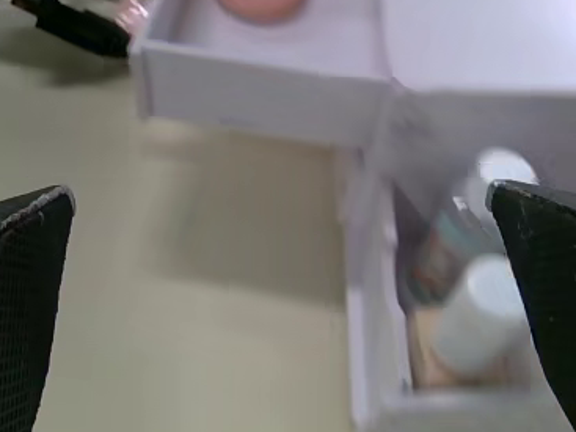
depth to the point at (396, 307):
26.8 centimetres
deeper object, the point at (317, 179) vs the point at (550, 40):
The point at (317, 179)
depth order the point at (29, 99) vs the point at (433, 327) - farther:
The point at (29, 99)
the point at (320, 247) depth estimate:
35.1 centimetres
